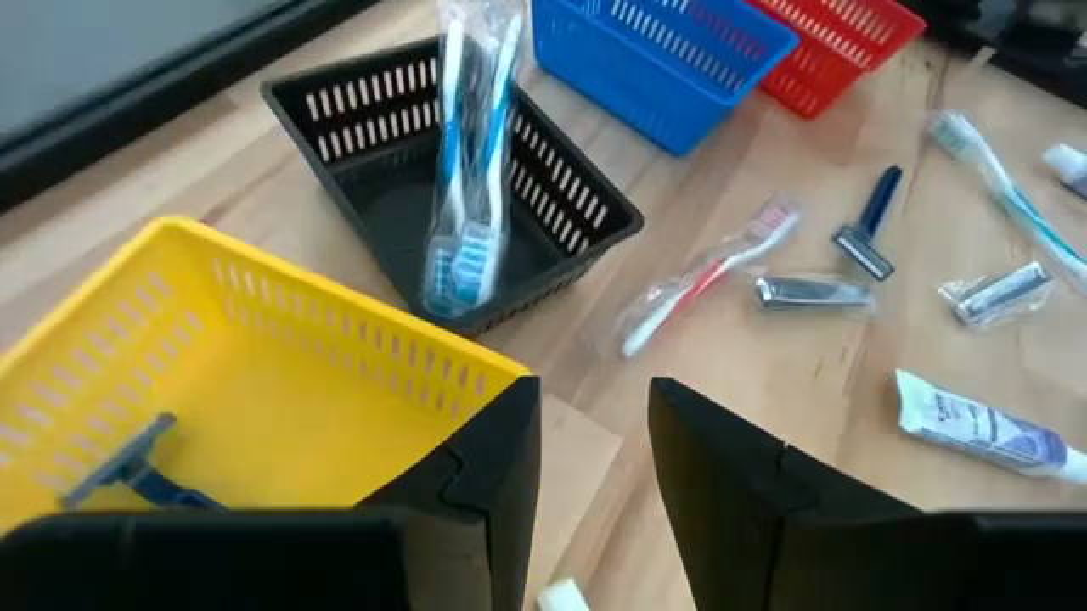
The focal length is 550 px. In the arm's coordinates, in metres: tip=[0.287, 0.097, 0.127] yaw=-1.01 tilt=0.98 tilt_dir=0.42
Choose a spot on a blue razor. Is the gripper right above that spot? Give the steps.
Blue razor: at (119, 469)
Spot straight below the gripper: (508, 553)
Offset right in the image ≈ -0.141 m
Offset up in the image ≈ 0.019 m
Image right, in the arm's axes = (cos(yaw), sin(yaw)) = (cos(-1.01), sin(-1.01)) = (0.532, -0.847)
Image up, in the arm's axes = (-sin(yaw), cos(yaw)) = (0.847, 0.532)
Move = offset right × image right + offset up × image up = -0.141 × (0.532, -0.847) + 0.019 × (0.847, 0.532) = (-0.059, 0.130) m
New position = tip + move = (0.287, 0.097) + (-0.059, 0.130) = (0.228, 0.227) m
Distance to move = √((-0.059)² + 0.130²) = 0.143 m
Lined up (within 0.02 m)? 0.143 ≥ 0.02, so no
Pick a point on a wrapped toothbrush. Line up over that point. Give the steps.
Wrapped toothbrush: at (467, 168)
Spot straight below the gripper: (508, 553)
Offset right in the image ≈ -0.033 m
Offset up in the image ≈ 0.158 m
Image right, in the arm's axes = (cos(yaw), sin(yaw)) = (cos(-1.01), sin(-1.01)) = (0.532, -0.847)
Image up, in the arm's axes = (-sin(yaw), cos(yaw)) = (0.847, 0.532)
Move = offset right × image right + offset up × image up = -0.033 × (0.532, -0.847) + 0.158 × (0.847, 0.532) = (0.116, 0.112) m
New position = tip + move = (0.287, 0.097) + (0.116, 0.112) = (0.403, 0.209) m
Distance to move = √(0.116² + 0.112²) = 0.161 m
Lined up before the move (within 0.02 m)? 0.161 ≥ 0.02, so no
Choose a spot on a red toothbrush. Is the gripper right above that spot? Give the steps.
Red toothbrush: at (705, 272)
Spot straight below the gripper: (508, 553)
Offset right in the image ≈ 0.104 m
Offset up in the image ≈ 0.149 m
Image right, in the arm's axes = (cos(yaw), sin(yaw)) = (cos(-1.01), sin(-1.01)) = (0.532, -0.847)
Image up, in the arm's axes = (-sin(yaw), cos(yaw)) = (0.847, 0.532)
Move = offset right × image right + offset up × image up = 0.104 × (0.532, -0.847) + 0.149 × (0.847, 0.532) = (0.182, -0.009) m
New position = tip + move = (0.287, 0.097) + (0.182, -0.009) = (0.469, 0.088) m
Distance to move = √(0.182² + (-0.009)²) = 0.182 m
Lined up (within 0.02 m)? 0.182 ≥ 0.02, so no
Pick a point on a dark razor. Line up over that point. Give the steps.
Dark razor: at (872, 219)
Spot straight below the gripper: (508, 553)
Offset right in the image ≈ 0.229 m
Offset up in the image ≈ 0.208 m
Image right, in the arm's axes = (cos(yaw), sin(yaw)) = (cos(-1.01), sin(-1.01)) = (0.532, -0.847)
Image up, in the arm's axes = (-sin(yaw), cos(yaw)) = (0.847, 0.532)
Move = offset right × image right + offset up × image up = 0.229 × (0.532, -0.847) + 0.208 × (0.847, 0.532) = (0.298, -0.083) m
New position = tip + move = (0.287, 0.097) + (0.298, -0.083) = (0.585, 0.014) m
Distance to move = √(0.298² + (-0.083)²) = 0.309 m
Lined up before the move (within 0.02 m)? 0.309 ≥ 0.02, so no
